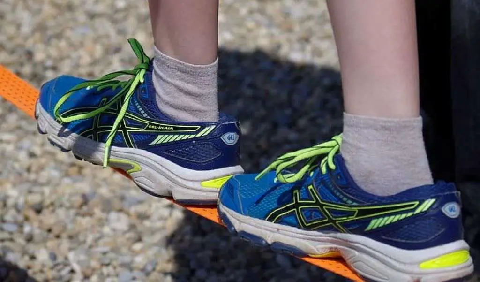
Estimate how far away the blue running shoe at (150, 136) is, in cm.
308.2
